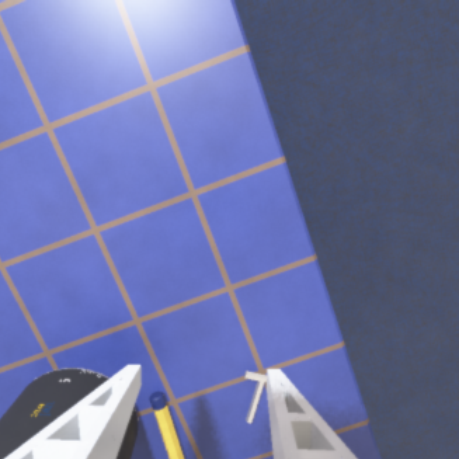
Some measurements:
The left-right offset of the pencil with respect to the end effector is 0.026 m to the left.
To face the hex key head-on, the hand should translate 0.024 m to the right and 0.061 m down.
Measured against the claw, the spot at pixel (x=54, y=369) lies left.
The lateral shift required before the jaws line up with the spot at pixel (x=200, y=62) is 0.007 m to the left.
